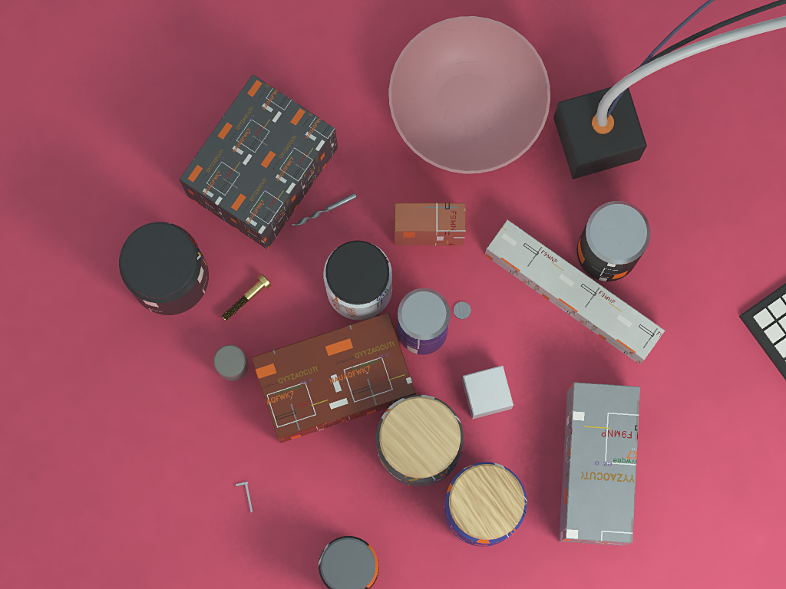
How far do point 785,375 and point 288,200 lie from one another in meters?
0.557

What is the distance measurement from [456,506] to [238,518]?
0.258 meters

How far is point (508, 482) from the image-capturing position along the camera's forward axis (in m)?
2.185

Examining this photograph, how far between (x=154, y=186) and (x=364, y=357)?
30.3 centimetres

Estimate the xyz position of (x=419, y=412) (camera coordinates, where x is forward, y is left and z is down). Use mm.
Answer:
(2216, -27, 120)

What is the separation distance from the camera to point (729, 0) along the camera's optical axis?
238.5 cm

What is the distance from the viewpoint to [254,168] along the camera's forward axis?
2262mm

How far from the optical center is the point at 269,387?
2.266 m

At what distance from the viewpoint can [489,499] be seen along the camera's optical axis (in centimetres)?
218.2

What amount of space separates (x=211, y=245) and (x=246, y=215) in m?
0.106

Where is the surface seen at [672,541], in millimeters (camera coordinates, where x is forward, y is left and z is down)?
(2299, -294, 260)

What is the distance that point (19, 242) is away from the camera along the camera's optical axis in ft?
7.702

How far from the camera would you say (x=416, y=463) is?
7.247 ft

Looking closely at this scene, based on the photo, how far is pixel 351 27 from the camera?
238.1 cm
